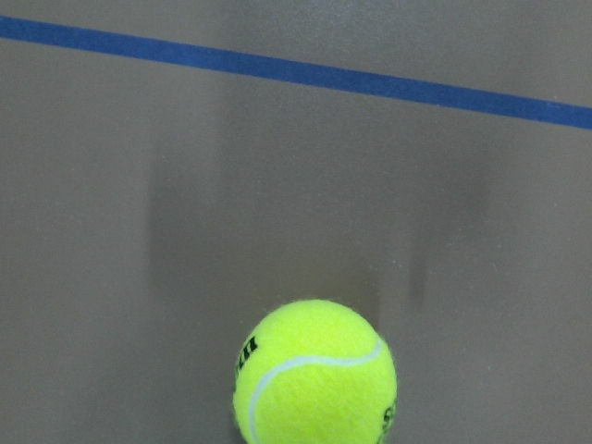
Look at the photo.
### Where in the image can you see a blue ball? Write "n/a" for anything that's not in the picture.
n/a

